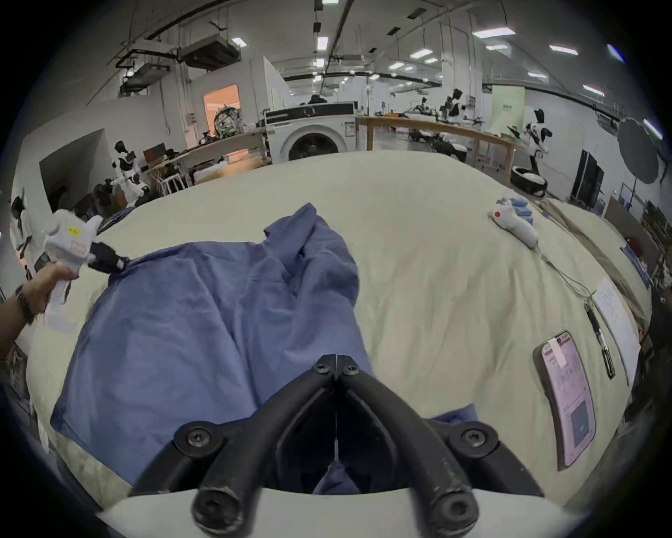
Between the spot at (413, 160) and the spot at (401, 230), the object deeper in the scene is the spot at (413, 160).
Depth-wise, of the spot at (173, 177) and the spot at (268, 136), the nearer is the spot at (268, 136).
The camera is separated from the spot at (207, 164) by 290cm.
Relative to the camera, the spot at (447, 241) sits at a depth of 28cm.
